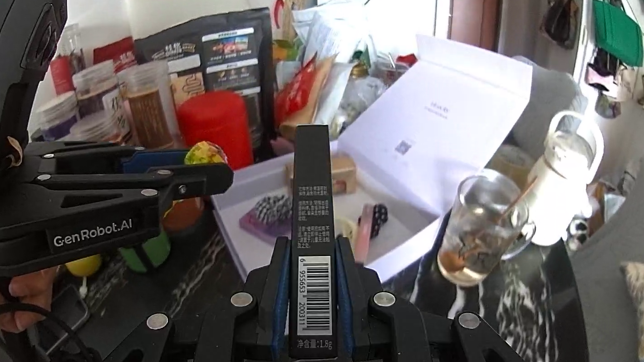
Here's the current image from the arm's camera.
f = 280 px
### Is a gripper opening of 33 mm wide enough to fit around the slim black carton at x=314, y=329?
yes

### Which way, left or right, should the barcode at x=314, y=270 be dragged across the image to reach the white kettle?
right

### Which way must the white kettle move to reach the slim black carton at x=314, y=329, left or right?
left

### From where the camera sits, is the white kettle farther or closer than the slim black carton at x=314, y=329?
farther

### Which way does the white kettle need to move relative to the camera to reach the barcode, farther or closer?
closer

### To land on the barcode, should the white kettle move up or down on screen?
down

### Ignoring horizontal offset, is the slim black carton at x=314, y=329 down or up from the barcode in the frame?
down

